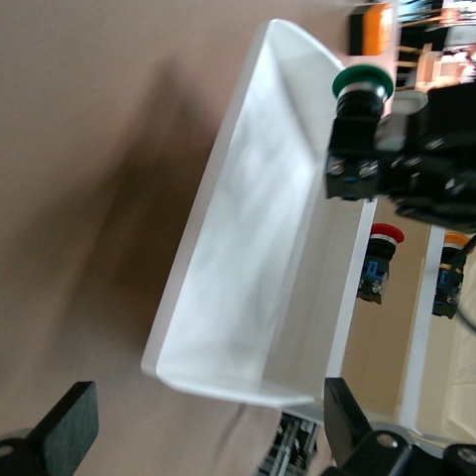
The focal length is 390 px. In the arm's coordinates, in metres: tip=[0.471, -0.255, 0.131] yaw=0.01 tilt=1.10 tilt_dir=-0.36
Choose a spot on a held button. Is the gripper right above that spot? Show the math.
Held button: pixel (360, 77)
Going straight down, the gripper lands at: (8, 304)
Offset right in the picture: about 0.168 m
Offset up in the picture: about 0.118 m
Picture right, in the arm's axes = (cos(yaw), sin(yaw)) = (cos(0.01), sin(0.01)) = (1.000, 0.010)
Picture up, in the arm's axes = (-sin(yaw), cos(yaw)) = (-0.010, 1.000)
Move = offset right * picture right + offset up * picture up = 0.168 * (1.000, 0.010) + 0.118 * (-0.010, 1.000) = (0.167, 0.120) m
New position = tip + move = (0.471, -0.255) + (0.167, 0.120) = (0.638, -0.135) m
Length of the move = sqrt(0.167^2 + 0.120^2) = 0.206 m
Lined up (within 0.02 m)? 0.206 >= 0.02, so no
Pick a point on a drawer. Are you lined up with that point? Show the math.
Drawer: pixel (254, 248)
Going straight down, the gripper lands at: (8, 304)
Offset right in the picture: about 0.176 m
Offset up in the picture: about -0.021 m, after correcting for the viewing angle (in raw pixels, the point is above the landing spot)
Picture right, in the arm's axes = (cos(yaw), sin(yaw)) = (cos(0.01), sin(0.01)) = (1.000, 0.010)
Picture up, in the arm's axes = (-sin(yaw), cos(yaw)) = (-0.010, 1.000)
Move = offset right * picture right + offset up * picture up = 0.176 * (1.000, 0.010) + (-0.021) * (-0.010, 1.000) = (0.176, -0.019) m
New position = tip + move = (0.471, -0.255) + (0.176, -0.019) = (0.647, -0.274) m
Length of the move = sqrt(0.176^2 + (-0.019)^2) = 0.177 m
Lined up (within 0.02 m)? 0.177 >= 0.02, so no
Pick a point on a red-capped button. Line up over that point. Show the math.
Red-capped button: pixel (380, 260)
Going straight down, the gripper lands at: (8, 304)
Offset right in the picture: about 0.262 m
Offset up in the picture: about -0.050 m, after correcting for the viewing angle (in raw pixels, the point is above the landing spot)
Picture right, in the arm's axes = (cos(yaw), sin(yaw)) = (cos(0.01), sin(0.01)) = (1.000, 0.010)
Picture up, in the arm's axes = (-sin(yaw), cos(yaw)) = (-0.010, 1.000)
Move = offset right * picture right + offset up * picture up = 0.262 * (1.000, 0.010) + (-0.050) * (-0.010, 1.000) = (0.263, -0.047) m
New position = tip + move = (0.471, -0.255) + (0.263, -0.047) = (0.734, -0.302) m
Length of the move = sqrt(0.263^2 + (-0.047)^2) = 0.267 m
Lined up to begin with (within 0.02 m)? 0.267 >= 0.02, so no
